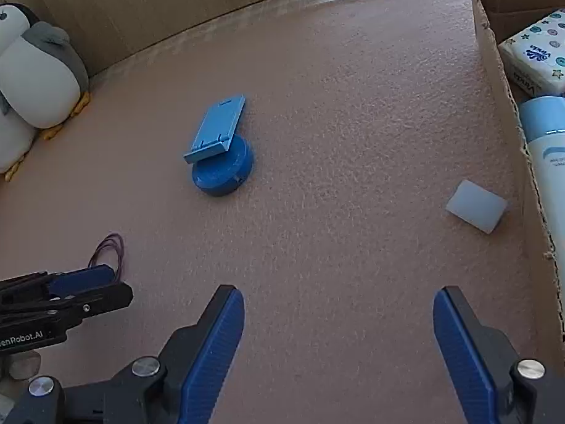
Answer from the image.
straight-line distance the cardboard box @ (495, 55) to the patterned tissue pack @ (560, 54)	6.2cm
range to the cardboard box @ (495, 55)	17.4cm
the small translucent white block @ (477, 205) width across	2.2cm
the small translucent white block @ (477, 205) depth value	19.9cm
